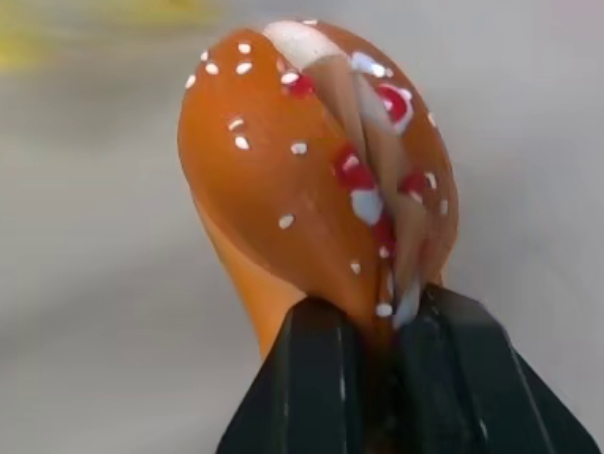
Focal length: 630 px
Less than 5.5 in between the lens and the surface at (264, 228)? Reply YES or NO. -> YES
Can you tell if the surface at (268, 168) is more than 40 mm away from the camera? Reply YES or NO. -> YES
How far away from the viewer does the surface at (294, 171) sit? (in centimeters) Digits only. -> 8.1
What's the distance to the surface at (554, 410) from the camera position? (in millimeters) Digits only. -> 66
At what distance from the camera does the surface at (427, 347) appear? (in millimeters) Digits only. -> 71
